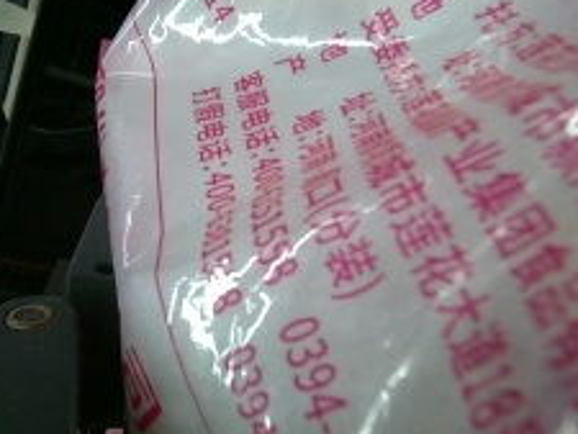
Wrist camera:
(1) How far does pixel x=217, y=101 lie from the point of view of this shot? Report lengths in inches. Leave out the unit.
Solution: 3.8
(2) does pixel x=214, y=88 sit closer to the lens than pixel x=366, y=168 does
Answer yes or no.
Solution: no
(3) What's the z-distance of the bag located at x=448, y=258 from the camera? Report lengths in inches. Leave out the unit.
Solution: 2.5
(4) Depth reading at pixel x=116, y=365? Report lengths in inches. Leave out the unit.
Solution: 3.3
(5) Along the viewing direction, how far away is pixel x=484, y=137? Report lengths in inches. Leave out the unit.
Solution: 2.9
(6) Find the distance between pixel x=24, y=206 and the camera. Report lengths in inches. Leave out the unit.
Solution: 67.9
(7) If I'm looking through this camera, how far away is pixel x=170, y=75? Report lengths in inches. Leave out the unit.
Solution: 4.1
